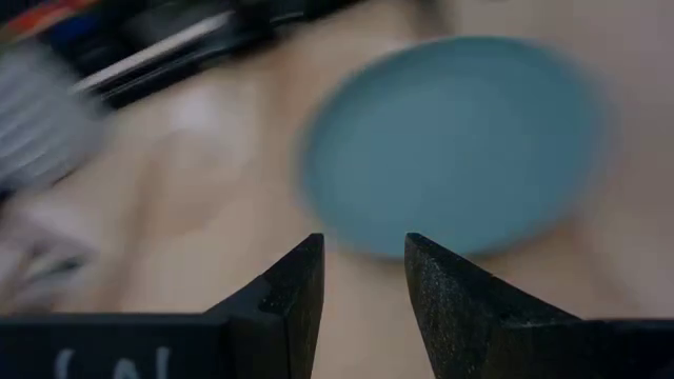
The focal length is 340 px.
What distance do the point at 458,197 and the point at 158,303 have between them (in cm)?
21.4

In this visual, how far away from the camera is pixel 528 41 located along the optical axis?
266 mm

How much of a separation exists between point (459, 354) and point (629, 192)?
16.1cm

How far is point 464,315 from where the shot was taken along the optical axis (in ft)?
0.222

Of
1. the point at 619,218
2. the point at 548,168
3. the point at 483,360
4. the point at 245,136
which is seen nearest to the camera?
the point at 483,360

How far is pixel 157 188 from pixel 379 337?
0.264 m

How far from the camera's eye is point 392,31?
35.1 cm

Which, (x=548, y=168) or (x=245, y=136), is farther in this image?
(x=245, y=136)

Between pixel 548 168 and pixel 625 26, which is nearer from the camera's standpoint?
pixel 548 168

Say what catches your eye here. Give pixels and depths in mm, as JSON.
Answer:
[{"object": "plate", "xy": [453, 137], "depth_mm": 234}]

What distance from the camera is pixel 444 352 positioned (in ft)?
0.254

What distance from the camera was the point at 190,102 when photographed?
1.386ft

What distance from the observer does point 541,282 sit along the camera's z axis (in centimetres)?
16.1

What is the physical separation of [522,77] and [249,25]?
0.331m

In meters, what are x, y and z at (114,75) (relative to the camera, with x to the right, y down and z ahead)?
(-0.341, -0.178, 0.510)

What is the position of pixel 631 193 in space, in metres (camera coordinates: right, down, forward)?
(0.147, 0.000, 0.170)

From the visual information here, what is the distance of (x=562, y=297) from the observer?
15.3 cm

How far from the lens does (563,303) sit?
0.152 meters
